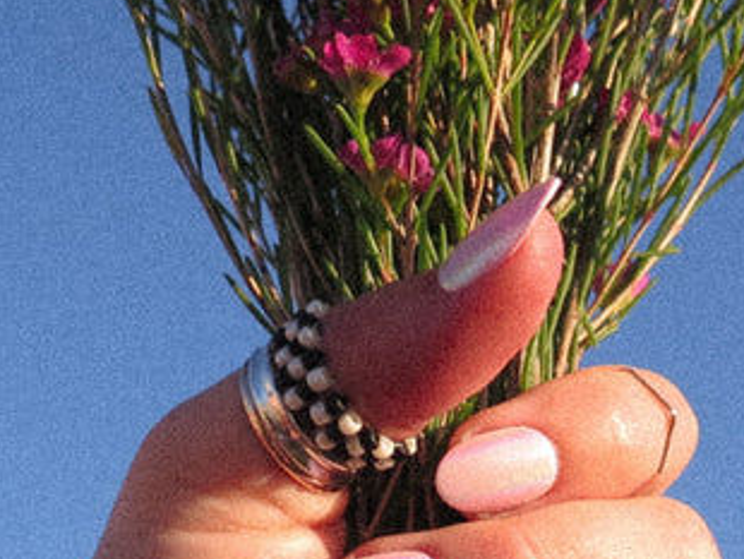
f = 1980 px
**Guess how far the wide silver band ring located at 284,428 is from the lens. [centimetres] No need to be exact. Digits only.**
24

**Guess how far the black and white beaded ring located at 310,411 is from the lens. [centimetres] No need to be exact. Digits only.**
24

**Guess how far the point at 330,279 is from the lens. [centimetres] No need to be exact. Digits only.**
25

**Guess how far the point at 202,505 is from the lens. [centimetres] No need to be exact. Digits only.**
25

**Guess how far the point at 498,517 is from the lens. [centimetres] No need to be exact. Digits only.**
25

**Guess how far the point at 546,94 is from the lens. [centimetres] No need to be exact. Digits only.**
25

